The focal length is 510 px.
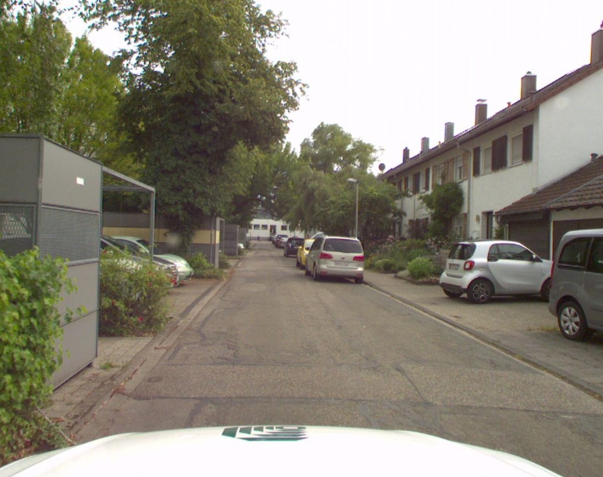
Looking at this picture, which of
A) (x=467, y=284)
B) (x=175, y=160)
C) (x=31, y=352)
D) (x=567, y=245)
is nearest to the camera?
(x=31, y=352)

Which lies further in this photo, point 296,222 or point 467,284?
point 296,222

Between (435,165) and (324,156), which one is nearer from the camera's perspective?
(435,165)

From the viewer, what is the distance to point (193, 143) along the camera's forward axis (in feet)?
57.9

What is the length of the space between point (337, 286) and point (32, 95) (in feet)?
39.4

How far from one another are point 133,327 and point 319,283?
10.4 metres

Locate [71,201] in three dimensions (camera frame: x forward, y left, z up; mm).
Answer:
(4826, 2262, 357)

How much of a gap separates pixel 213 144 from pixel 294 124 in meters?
3.35

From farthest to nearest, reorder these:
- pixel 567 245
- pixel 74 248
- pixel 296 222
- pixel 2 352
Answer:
pixel 296 222
pixel 567 245
pixel 74 248
pixel 2 352

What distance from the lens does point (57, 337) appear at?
3.44 m

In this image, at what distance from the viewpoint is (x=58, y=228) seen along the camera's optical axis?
450 centimetres

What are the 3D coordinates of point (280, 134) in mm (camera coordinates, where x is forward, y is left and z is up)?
(18476, 832, 3699)

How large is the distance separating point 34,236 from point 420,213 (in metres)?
28.2

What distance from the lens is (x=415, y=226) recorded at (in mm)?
28471

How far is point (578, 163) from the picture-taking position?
17.8 metres

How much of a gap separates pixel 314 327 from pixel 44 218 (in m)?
5.33

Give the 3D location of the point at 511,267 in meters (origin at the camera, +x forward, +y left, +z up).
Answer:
(13.02, -5.05, -0.69)

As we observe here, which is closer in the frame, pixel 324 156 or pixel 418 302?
pixel 418 302

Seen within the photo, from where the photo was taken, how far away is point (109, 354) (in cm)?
627

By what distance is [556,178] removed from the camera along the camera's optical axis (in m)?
17.8

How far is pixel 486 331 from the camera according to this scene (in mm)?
9307

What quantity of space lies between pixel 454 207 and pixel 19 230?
72.4ft

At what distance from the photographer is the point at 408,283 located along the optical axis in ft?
59.1
